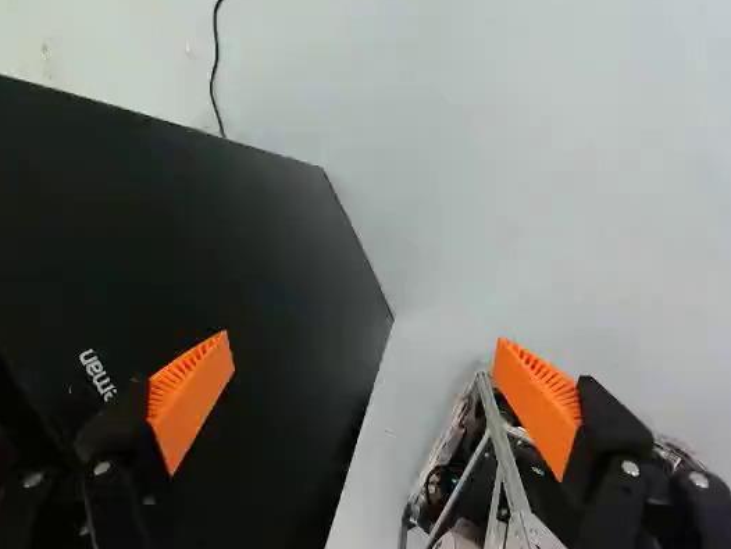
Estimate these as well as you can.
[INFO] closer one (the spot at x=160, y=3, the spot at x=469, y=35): spot at x=469, y=35
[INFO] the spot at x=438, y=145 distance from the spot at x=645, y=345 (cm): 71
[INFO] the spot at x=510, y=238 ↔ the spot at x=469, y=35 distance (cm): 49
